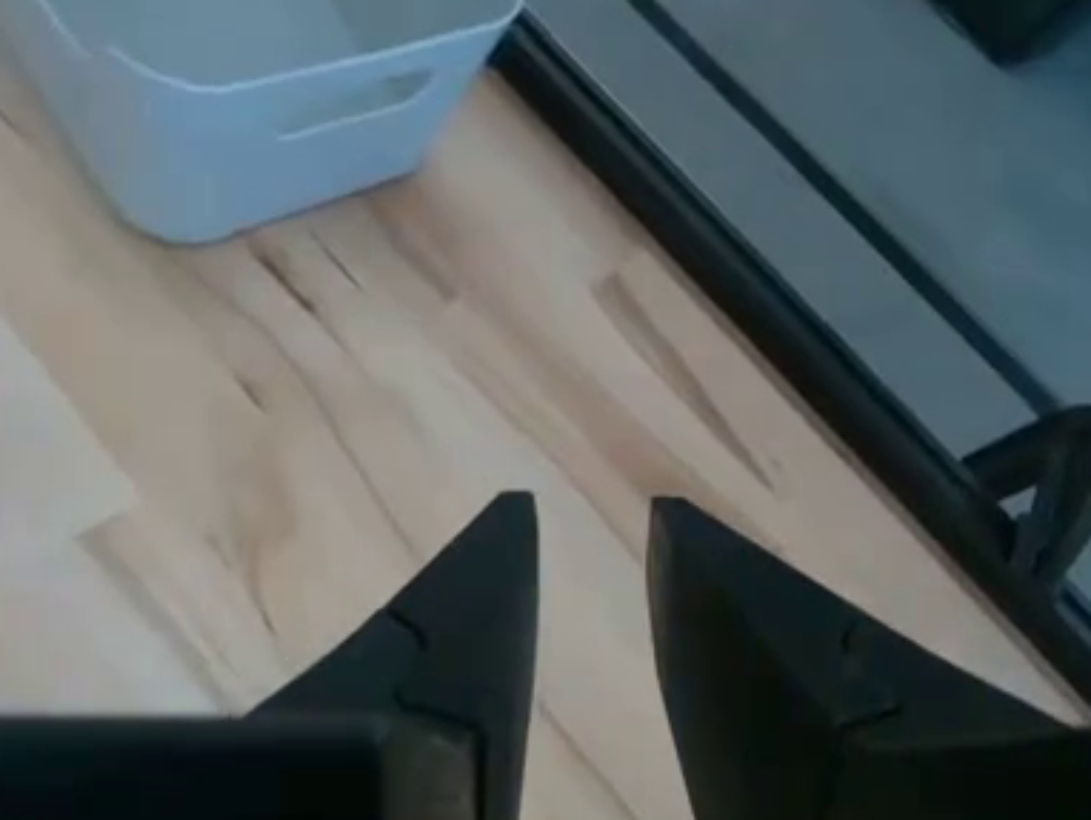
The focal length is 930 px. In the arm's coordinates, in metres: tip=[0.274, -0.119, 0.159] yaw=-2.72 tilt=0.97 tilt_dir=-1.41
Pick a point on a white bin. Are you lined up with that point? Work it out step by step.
White bin: pixel (207, 12)
Where the gripper would land if lowered straight down: (319, 767)
Gap right in the picture ≈ -0.076 m
Gap up in the picture ≈ 0.273 m
Picture right, in the arm's axes = (cos(yaw), sin(yaw)) = (cos(-2.72), sin(-2.72)) = (-0.912, -0.409)
Picture up, in the arm's axes = (-sin(yaw), cos(yaw)) = (0.409, -0.912)
Move = gap right × picture right + gap up × picture up = -0.076 × (-0.912, -0.409) + 0.273 × (0.409, -0.912) = (0.181, -0.218) m
Target = tip + move = (0.274, -0.119) + (0.181, -0.218) = (0.455, -0.337) m
Distance to move = √(0.181² + (-0.218)²) = 0.283 m
Lined up (within 0.02 m)? 0.283 ≥ 0.02, so no
